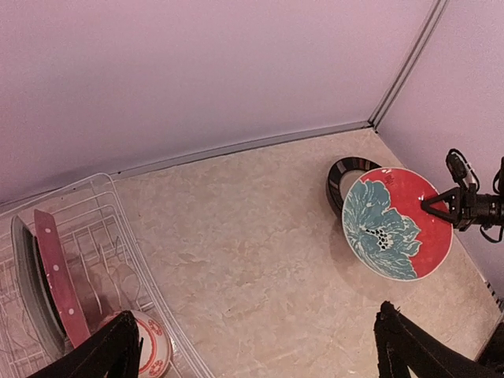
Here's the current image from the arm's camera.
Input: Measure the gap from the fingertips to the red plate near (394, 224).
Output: 43.3 centimeters
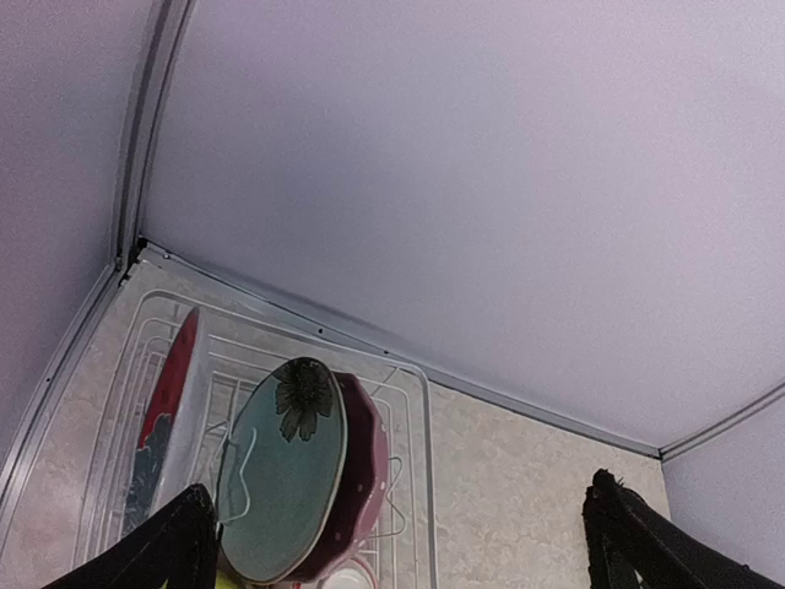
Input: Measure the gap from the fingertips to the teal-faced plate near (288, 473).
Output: 26.0 centimeters
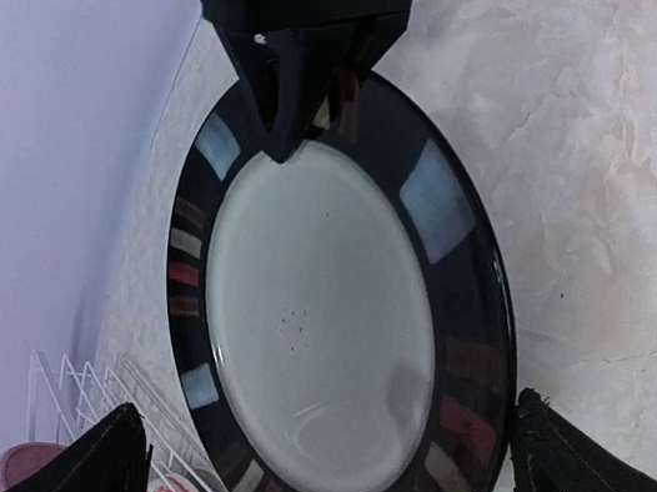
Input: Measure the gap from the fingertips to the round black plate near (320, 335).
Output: 8.8 centimeters
